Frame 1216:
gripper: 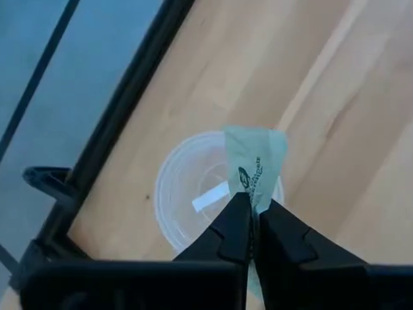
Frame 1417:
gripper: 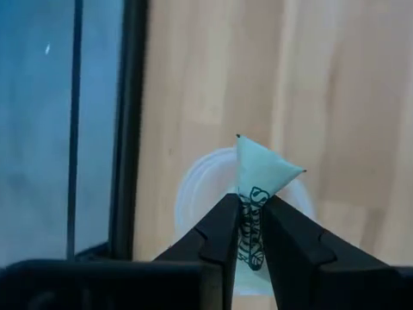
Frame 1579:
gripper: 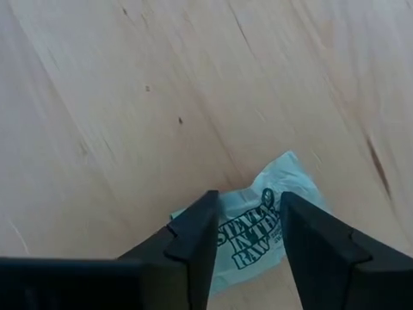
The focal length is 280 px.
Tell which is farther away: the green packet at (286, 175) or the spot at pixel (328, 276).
The green packet at (286, 175)

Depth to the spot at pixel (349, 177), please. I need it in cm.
Approximately 9.5 cm

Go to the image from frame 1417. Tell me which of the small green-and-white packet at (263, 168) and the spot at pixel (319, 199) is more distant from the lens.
The spot at pixel (319, 199)

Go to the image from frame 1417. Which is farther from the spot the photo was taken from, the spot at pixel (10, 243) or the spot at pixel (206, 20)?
The spot at pixel (10, 243)

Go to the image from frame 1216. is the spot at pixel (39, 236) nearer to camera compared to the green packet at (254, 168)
No

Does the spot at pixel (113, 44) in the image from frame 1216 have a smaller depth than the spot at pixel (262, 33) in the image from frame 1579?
No

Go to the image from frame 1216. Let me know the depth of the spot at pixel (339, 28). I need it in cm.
Approximately 25.8 cm

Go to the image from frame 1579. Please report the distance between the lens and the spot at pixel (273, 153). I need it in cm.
Approximately 9.3 cm

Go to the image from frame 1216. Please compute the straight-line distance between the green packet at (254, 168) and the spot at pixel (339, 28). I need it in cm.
Approximately 22.9 cm

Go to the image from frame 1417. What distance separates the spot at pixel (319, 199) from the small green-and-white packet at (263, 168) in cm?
Approximately 14.9 cm

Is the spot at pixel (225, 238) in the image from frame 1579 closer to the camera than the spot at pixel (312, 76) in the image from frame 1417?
Yes

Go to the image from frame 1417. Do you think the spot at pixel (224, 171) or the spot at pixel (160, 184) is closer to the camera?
The spot at pixel (224, 171)

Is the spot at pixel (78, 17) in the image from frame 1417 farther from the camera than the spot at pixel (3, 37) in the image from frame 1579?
Yes

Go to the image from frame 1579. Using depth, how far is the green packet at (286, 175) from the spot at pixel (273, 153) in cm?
Approximately 0.9 cm

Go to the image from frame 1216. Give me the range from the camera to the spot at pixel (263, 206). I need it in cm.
Approximately 8.9 cm

